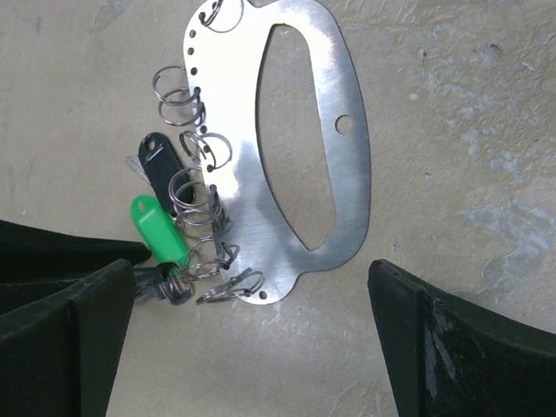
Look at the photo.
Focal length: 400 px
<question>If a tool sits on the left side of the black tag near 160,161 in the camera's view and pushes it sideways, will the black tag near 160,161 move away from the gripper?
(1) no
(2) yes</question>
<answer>1</answer>
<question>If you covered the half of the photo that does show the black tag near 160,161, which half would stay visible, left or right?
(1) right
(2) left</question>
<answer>1</answer>
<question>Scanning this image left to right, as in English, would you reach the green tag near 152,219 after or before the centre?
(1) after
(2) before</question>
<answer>2</answer>
